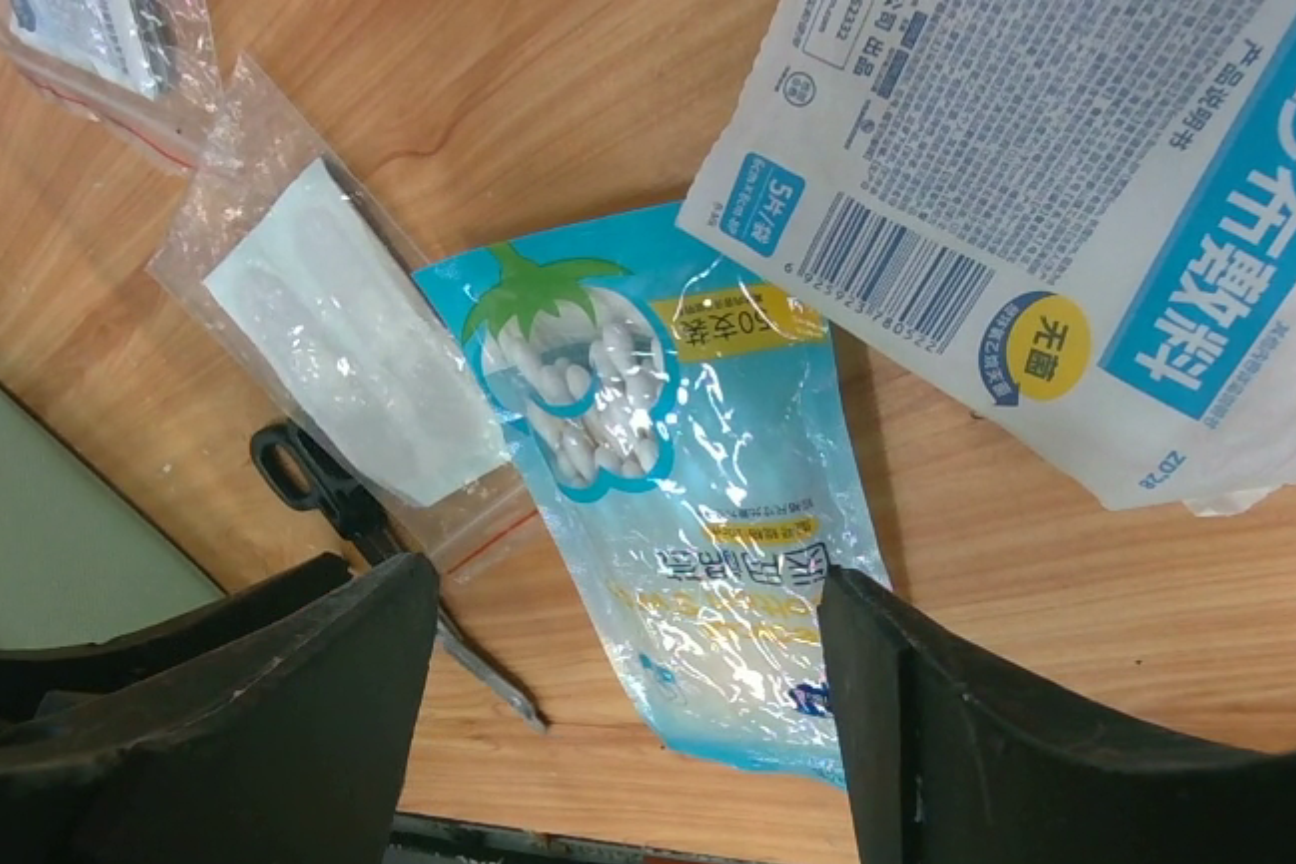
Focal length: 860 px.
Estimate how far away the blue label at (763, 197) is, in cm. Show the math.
Physical span ≈ 1.3 cm
Edges: (743, 240), (778, 166)
Apparent span = √((778 − 743)² + (240 − 166)²) = 82 px
Depth = focal length × physical span ÷ apparent span = 860 × 1.3 ÷ 82 = 13.6 cm
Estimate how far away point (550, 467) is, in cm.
21.2
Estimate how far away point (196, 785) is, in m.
0.07
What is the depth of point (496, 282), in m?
0.19
